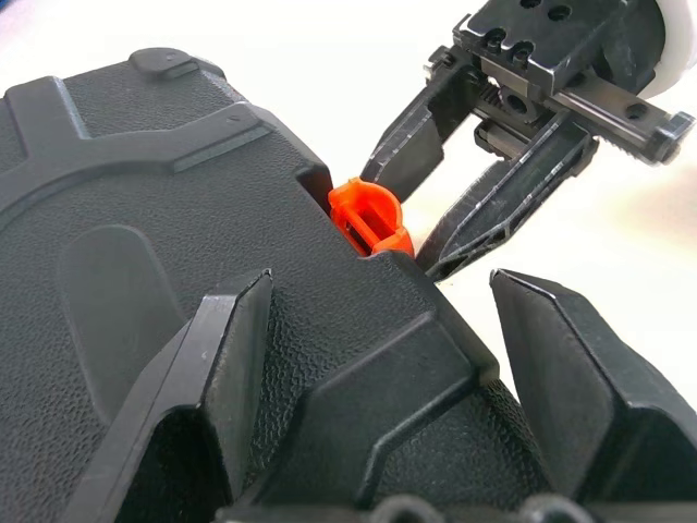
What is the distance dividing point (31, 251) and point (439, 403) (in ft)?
0.379

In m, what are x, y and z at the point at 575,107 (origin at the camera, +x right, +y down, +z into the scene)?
(0.064, -0.044, 0.120)

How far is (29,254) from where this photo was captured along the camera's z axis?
117 millimetres

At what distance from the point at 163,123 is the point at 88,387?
0.096m

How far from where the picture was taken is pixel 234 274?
4.42 inches

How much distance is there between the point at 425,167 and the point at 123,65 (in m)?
0.131

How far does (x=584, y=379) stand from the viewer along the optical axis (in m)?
0.066

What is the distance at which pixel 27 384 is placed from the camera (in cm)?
9.6

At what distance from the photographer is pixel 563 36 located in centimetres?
11.7

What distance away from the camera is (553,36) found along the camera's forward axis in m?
0.118

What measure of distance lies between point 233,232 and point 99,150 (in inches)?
2.30

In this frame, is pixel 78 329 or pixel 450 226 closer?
pixel 78 329

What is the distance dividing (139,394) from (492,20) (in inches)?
5.41

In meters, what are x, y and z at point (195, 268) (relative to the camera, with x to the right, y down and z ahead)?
(-0.041, 0.001, 0.114)

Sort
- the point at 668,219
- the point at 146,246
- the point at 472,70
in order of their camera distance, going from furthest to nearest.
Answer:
the point at 668,219 > the point at 472,70 > the point at 146,246

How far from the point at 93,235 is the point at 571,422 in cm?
12.4

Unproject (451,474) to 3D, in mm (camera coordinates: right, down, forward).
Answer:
(20, 41, 84)

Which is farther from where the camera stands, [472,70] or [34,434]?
[472,70]

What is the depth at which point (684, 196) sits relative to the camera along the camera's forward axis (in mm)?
203

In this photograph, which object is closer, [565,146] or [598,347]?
[598,347]

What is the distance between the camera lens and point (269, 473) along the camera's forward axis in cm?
8.0

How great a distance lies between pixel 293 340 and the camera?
0.102 metres

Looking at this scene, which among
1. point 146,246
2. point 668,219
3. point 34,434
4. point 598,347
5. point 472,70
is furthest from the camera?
point 668,219
